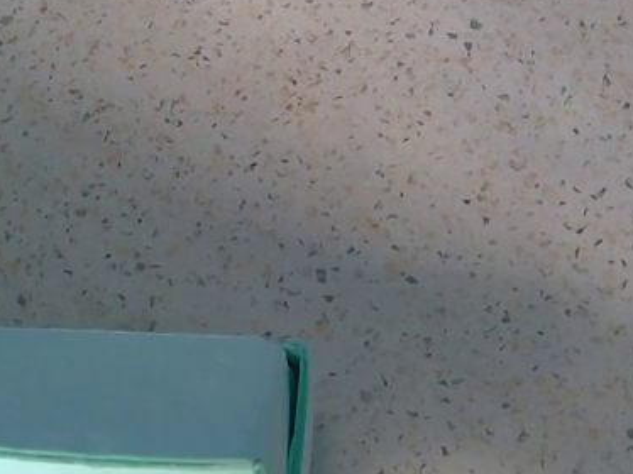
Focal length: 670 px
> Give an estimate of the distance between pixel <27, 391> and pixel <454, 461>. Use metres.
0.135m
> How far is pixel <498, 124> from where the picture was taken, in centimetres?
23.0cm
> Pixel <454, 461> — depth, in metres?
0.192m
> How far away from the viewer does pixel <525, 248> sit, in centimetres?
21.5cm
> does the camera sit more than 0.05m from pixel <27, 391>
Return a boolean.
true
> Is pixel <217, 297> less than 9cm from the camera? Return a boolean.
false
